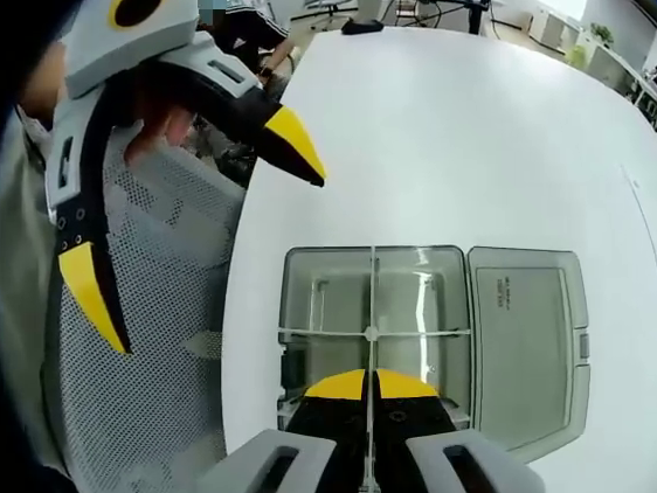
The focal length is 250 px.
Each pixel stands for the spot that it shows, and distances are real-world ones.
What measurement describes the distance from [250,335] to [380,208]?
0.523 ft

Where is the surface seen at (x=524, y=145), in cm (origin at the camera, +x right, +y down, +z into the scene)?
(23.3, -13.1, 21.3)

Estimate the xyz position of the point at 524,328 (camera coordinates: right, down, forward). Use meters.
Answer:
(0.140, 0.059, 0.130)

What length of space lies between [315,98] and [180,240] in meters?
0.255

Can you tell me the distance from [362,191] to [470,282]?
0.130m

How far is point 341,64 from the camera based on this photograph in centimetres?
34.5

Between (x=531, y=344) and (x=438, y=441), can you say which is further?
(x=531, y=344)

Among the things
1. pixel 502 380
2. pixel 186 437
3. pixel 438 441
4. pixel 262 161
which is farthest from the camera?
pixel 262 161

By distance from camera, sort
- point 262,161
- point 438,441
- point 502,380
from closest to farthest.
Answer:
point 438,441
point 502,380
point 262,161

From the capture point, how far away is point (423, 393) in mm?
75

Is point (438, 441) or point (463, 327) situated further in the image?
point (463, 327)

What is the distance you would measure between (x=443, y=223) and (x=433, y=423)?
174 millimetres

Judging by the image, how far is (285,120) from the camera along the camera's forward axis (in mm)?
118

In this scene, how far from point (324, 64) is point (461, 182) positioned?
0.334 m

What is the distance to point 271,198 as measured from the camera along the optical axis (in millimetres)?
247

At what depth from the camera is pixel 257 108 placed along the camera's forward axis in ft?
0.361

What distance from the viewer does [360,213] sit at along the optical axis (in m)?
0.217

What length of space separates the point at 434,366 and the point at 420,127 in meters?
0.248

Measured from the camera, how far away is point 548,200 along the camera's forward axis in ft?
0.594

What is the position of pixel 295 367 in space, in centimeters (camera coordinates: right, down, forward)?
(-2.4, 8.0, 15.1)

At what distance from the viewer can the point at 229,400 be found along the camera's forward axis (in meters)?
0.175

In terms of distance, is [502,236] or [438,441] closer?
[438,441]

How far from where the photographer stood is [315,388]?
3.33 inches
